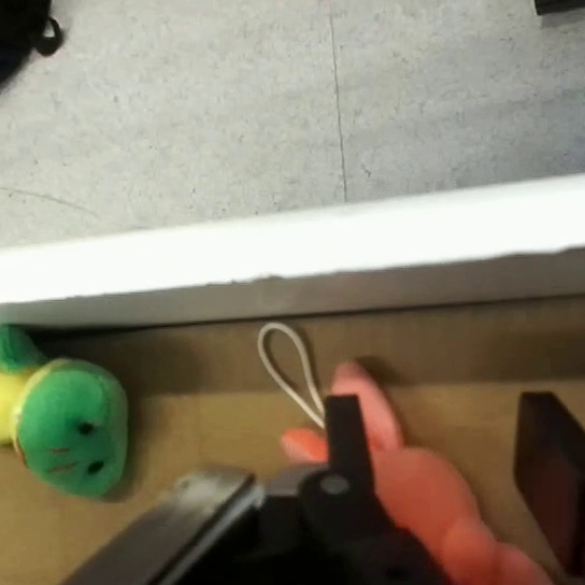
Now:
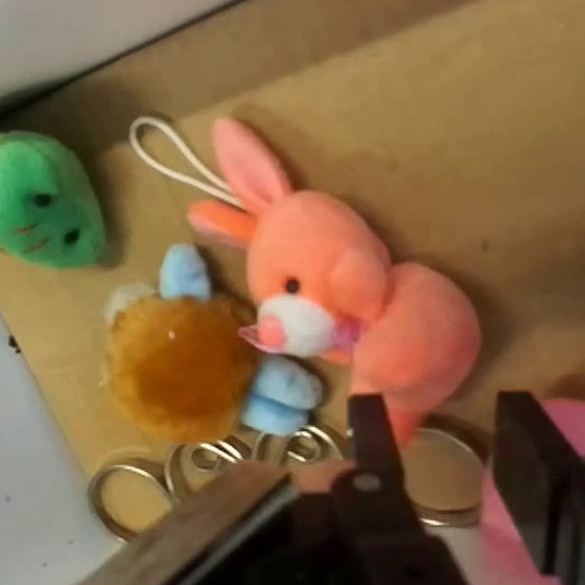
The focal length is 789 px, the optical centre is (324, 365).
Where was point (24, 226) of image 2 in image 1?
[58, 447]
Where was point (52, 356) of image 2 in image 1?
[12, 567]
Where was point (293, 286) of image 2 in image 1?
hidden
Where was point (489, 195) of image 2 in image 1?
[508, 541]
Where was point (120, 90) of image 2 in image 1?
[188, 350]
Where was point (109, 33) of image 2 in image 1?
[213, 315]
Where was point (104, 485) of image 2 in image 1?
out of view
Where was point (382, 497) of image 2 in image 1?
on the gripper
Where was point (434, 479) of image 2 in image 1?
out of view
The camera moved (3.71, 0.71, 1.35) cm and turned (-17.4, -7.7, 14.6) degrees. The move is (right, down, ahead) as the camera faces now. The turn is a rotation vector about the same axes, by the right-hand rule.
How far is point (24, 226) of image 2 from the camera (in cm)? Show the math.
Match in image 1: (58, 447)
Lens distortion: small
With the camera's turn undone = (58, 447) rotated by (17.4, 7.7, -14.6) degrees = (169, 258)
Shift in x = 169 − 24 = 145 px
Pixels from centre = 169 − 324 = -155 px
Depth = (focal length × move right − pixels from centre × move ahead) / shift = (789 × 3.71 − (-155) × 1.35) / 145 = (2927.19 − (-209.25)) / 145 = 3136.44 / 145 = 21.6 cm
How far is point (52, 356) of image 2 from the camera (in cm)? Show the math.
Match in image 1: (12, 567)
Lens distortion: small
With the camera's turn undone = (12, 567) rotated by (17.4, 7.7, -14.6) degrees = (165, 375)
Shift in x = 165 − 52 = 113 px
Pixels from centre = 165 − 324 = -159 px
Depth = (focal length × move right − pixels from centre × move ahead) / shift = (789 × 3.71 − (-159) × 1.35) / 113 = (2927.19 − (-214.65)) / 113 = 3141.84 / 113 = 27.8 cm
